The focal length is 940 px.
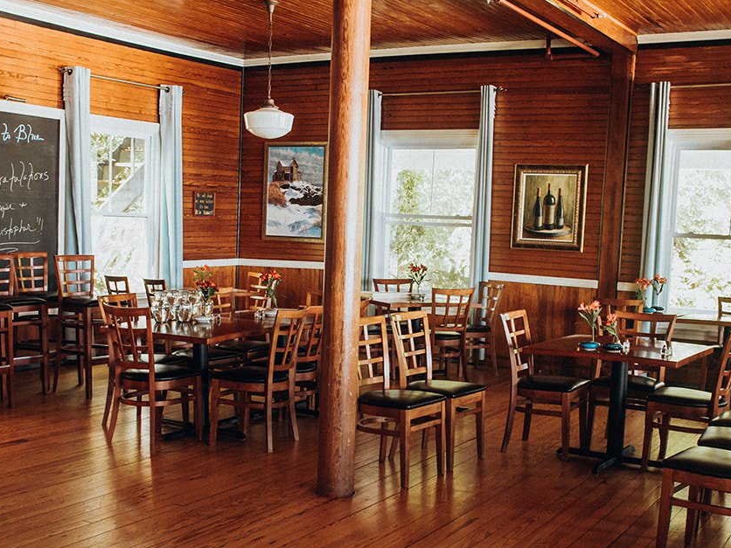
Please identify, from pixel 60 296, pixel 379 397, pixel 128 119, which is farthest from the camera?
pixel 128 119

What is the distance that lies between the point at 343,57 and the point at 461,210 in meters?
5.55

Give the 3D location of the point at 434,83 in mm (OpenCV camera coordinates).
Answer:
(757, -2084, 10498)

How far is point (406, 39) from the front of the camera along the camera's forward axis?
33.5 feet

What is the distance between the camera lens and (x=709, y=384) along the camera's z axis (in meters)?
8.92

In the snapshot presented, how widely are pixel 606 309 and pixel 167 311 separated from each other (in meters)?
4.36

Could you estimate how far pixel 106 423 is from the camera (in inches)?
255

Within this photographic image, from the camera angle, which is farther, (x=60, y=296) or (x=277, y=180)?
(x=277, y=180)

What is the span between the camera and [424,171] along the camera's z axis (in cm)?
1075

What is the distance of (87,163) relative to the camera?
9394 millimetres

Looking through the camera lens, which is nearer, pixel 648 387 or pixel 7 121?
pixel 648 387

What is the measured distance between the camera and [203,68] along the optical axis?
11.1m

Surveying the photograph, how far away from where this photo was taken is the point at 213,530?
180 inches

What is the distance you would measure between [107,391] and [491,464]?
10.2ft

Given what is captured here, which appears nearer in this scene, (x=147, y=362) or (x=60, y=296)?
(x=147, y=362)

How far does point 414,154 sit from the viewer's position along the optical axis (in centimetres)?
1082

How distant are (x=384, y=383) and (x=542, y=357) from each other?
4717 mm

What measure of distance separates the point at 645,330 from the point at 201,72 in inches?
228

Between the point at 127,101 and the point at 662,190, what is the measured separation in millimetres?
5596

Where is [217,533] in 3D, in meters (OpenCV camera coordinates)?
(-0.72, 1.27, 4.53)

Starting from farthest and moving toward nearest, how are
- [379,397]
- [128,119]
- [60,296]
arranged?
[128,119] > [60,296] > [379,397]

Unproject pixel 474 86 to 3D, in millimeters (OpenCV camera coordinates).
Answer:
(1172, -2009, 10249)

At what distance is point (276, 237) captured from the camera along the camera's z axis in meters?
11.5
